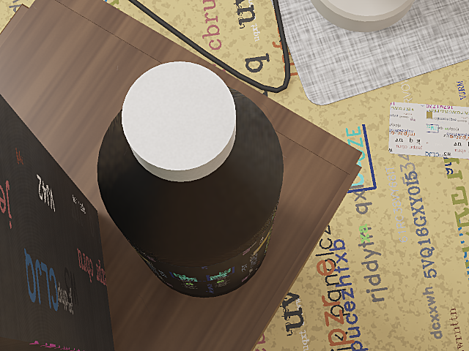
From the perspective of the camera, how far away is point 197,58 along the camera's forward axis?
0.425 meters

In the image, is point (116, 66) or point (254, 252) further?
point (116, 66)

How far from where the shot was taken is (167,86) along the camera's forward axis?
0.741ft

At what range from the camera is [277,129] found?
1.365 feet

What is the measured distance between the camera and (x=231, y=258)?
0.290 m

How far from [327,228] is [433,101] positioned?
170 millimetres

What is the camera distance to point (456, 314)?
0.810 metres

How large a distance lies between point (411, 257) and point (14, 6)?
0.478 metres

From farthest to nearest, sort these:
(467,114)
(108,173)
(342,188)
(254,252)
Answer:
(467,114) → (342,188) → (254,252) → (108,173)

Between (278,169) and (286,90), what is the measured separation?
596 mm

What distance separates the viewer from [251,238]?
0.906 feet

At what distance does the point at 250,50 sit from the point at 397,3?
0.154 meters

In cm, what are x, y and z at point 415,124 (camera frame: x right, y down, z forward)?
(18.2, -5.1, 85.4)

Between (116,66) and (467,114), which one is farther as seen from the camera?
(467,114)

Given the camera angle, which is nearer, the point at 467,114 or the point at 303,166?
the point at 303,166

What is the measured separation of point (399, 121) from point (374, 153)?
0.041 metres

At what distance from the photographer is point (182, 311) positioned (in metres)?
0.396

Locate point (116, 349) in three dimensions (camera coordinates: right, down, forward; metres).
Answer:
(-0.054, 0.080, 0.392)

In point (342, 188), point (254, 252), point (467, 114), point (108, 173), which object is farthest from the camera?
point (467, 114)

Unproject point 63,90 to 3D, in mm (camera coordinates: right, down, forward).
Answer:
(-85, -42, 422)

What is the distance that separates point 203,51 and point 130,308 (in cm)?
50.5

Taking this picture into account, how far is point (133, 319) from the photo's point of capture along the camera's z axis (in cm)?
39.5

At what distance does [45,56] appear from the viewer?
0.426 meters
